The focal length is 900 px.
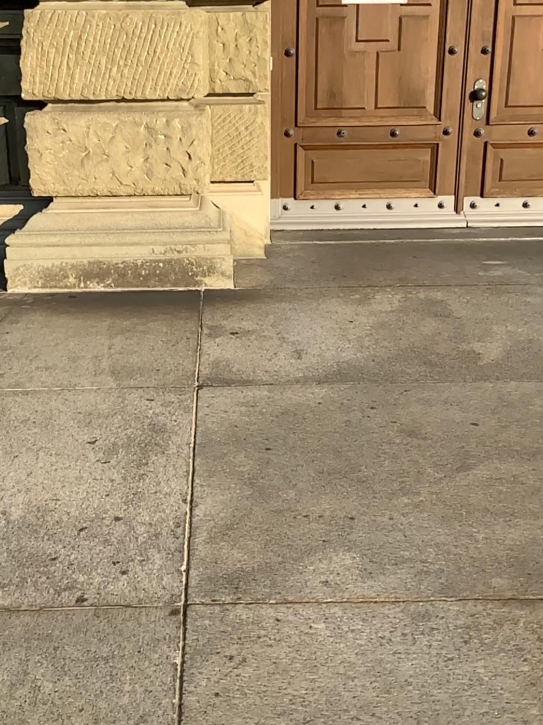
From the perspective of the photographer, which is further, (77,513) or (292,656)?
(77,513)

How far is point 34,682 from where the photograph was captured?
196 centimetres

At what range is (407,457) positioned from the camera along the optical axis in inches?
116

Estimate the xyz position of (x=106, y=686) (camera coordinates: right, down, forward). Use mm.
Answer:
(-350, 685, 1951)

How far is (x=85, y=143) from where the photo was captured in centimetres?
467

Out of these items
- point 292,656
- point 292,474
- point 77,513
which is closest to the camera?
point 292,656

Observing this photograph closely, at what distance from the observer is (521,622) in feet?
7.11

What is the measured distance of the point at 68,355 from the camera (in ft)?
12.4

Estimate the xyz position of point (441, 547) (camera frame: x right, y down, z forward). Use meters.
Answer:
(0.45, 0.49, 2.47)

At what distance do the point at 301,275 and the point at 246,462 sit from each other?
2116 millimetres

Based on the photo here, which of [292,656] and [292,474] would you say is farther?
[292,474]

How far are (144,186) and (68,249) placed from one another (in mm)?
532

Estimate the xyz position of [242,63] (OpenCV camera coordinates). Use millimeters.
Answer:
(-155, -1591, 4682)

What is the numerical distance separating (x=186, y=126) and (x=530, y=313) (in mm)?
1983

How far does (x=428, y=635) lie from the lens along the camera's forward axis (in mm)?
2117

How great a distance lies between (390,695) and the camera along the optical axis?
1935 mm

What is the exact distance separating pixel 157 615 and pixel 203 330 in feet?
6.73

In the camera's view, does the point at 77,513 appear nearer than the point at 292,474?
Yes

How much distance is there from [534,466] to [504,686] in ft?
3.46

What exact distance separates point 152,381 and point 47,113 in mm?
1907

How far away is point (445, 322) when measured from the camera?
13.7 feet

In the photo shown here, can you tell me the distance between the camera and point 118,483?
2786mm

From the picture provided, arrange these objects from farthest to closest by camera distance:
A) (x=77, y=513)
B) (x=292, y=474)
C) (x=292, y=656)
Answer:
(x=292, y=474)
(x=77, y=513)
(x=292, y=656)
